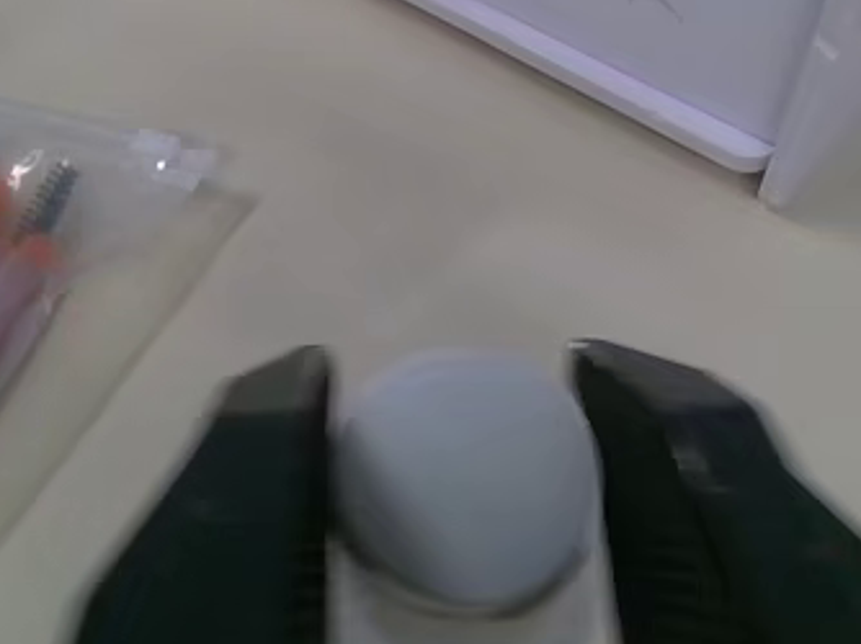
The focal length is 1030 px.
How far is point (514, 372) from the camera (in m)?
0.090
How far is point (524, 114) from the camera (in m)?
0.248
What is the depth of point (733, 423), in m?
0.077
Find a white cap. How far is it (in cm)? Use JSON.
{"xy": [465, 449], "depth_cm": 8.6}
